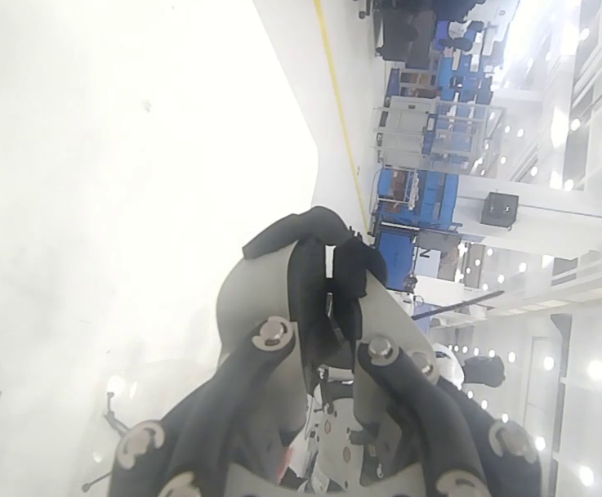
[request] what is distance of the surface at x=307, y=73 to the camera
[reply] From the viewpoint of this photo, the surface at x=307, y=73 is 240 cm away.
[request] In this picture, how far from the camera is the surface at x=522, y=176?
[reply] From where the picture was taken, the surface at x=522, y=176 is about 690 cm away.
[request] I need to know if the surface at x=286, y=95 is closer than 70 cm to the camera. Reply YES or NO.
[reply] YES
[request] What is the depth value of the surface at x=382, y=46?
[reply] In camera coordinates, the surface at x=382, y=46 has a depth of 420 cm.
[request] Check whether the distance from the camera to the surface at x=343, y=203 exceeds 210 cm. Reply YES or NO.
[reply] YES
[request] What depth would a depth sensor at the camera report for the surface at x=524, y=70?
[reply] The surface at x=524, y=70 is at a depth of 704 cm.
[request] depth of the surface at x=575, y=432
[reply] Looking through the camera, the surface at x=575, y=432 is about 731 cm away.
